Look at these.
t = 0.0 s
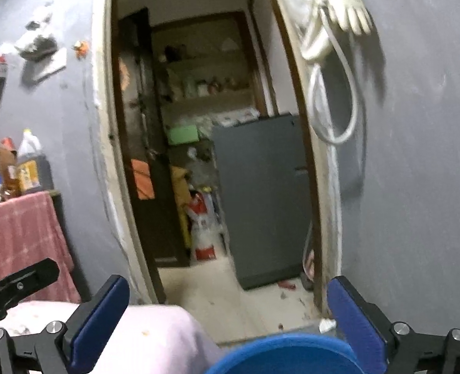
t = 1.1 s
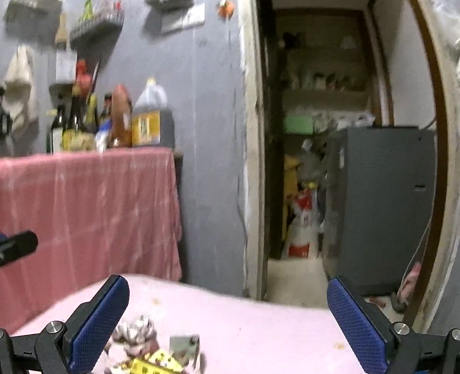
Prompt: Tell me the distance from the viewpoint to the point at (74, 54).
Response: approx. 0.735 metres

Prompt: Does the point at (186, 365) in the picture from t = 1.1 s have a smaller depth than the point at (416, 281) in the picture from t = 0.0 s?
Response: yes

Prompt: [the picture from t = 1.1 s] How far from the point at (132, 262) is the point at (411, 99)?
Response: approx. 1.637 metres

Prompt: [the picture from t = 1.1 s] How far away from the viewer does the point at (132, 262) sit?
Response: approx. 0.521 metres

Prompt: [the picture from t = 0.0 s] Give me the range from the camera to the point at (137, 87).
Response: approx. 1.497 metres

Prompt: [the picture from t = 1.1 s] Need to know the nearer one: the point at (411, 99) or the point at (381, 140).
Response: the point at (381, 140)

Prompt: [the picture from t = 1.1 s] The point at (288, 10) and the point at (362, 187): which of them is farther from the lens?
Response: the point at (288, 10)

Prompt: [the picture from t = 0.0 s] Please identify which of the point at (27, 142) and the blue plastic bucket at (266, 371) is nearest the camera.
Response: the blue plastic bucket at (266, 371)

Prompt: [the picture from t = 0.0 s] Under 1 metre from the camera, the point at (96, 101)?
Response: yes

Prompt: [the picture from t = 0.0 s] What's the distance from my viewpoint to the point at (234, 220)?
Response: approx. 1.139 metres

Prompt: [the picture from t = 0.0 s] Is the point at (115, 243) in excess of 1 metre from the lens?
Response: no

